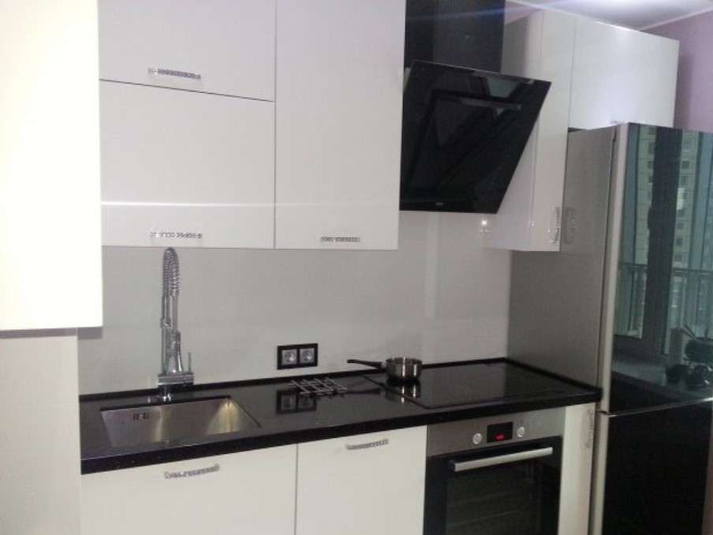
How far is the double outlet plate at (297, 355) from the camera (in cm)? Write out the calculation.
Opposite edges: (276, 358), (318, 354)
Physical span: about 16.2 cm
Span in pixels = sqrt((318 - 276)^2 + (358 - 354)^2) = 42 px
Focal length: about 650 px
Depth = focal length * physical span / span in pixels = 650 * 16.2 / 42 = 250.7 cm
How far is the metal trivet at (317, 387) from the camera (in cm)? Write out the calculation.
Opposite edges: (294, 387), (346, 387)
Physical span: about 19.1 cm
Span in pixels = 346 - 294 = 52 px
Depth = focal length * physical span / span in pixels = 650 * 19.1 / 52 = 238.8 cm
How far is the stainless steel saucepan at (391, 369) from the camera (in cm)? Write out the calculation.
Opposite edges: (347, 363), (422, 363)
Physical span: about 29.2 cm
Span in pixels = 422 - 347 = 75 px
Depth = focal length * physical span / span in pixels = 650 * 29.2 / 75 = 253.1 cm
